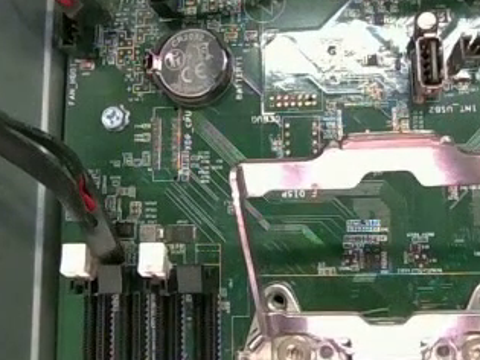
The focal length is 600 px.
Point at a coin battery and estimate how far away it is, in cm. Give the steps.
Location: (194, 63)
Endpoints: (164, 92), (222, 39)
Size in pixels = √((222 − 164)² + (92 − 39)²) = 79 px
Actual size ≈ 2.2 cm
Distance = focal length × actual size ÷ size in pixels = 600 × 2.2 ÷ 79 = 16.7 cm
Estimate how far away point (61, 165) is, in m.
0.13
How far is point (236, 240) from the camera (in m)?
0.17
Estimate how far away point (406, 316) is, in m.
0.16
